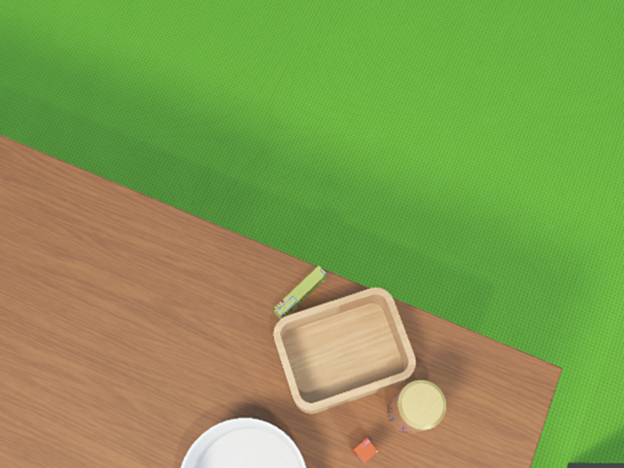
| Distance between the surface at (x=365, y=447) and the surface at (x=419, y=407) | 101 mm |
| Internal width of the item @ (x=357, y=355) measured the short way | 102 mm |
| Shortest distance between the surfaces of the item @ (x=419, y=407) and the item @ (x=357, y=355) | 9 mm |
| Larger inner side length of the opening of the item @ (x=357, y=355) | 139 mm |
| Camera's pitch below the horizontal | 73° |
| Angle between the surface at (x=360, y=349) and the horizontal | 0° |
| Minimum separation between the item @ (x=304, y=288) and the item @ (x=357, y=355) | 8 mm |
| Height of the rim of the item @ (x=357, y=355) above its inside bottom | 54 mm |
